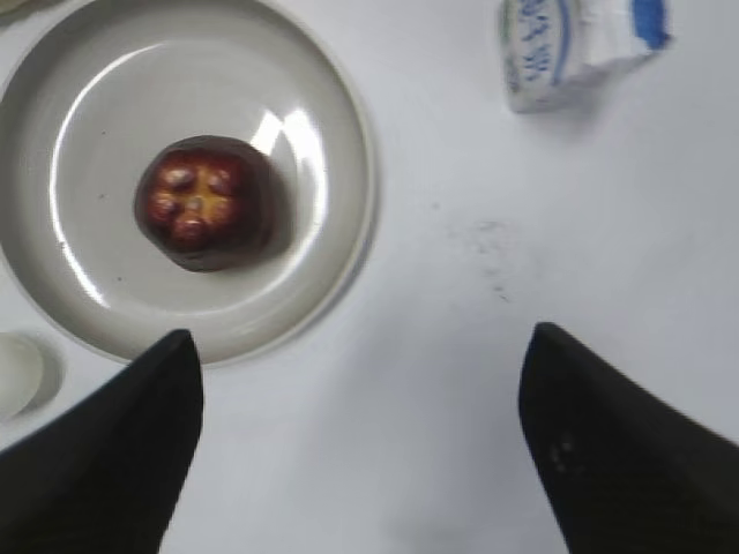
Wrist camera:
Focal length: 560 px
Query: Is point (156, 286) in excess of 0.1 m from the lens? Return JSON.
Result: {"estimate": true}
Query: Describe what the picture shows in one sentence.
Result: A dark reddish-brown, lobed object sits on a light grey plate on a white table, with a blurry white, blue and green package at the top and two black gripper fingers at the bottom.
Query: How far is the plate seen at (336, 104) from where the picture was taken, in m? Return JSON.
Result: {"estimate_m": 0.284}
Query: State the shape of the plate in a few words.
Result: Round, with a raised rim
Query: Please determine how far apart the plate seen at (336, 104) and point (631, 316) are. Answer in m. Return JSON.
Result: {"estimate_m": 0.184}
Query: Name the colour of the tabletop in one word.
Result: White
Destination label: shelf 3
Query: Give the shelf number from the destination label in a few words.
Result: Shelf 3
